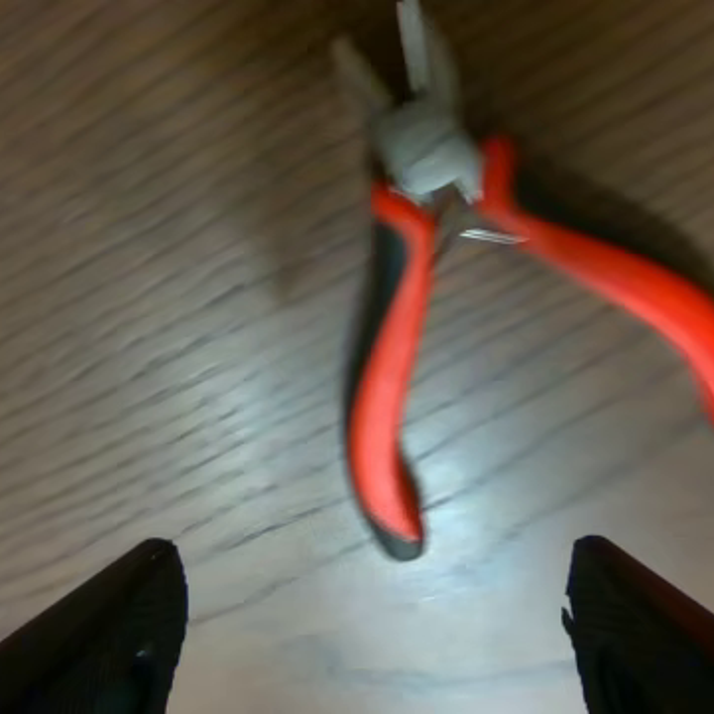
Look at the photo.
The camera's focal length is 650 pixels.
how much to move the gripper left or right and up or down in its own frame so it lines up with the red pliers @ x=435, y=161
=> 12 mm right and 56 mm up
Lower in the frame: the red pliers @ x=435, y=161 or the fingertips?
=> the fingertips
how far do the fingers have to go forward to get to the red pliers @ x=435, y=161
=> 38 mm
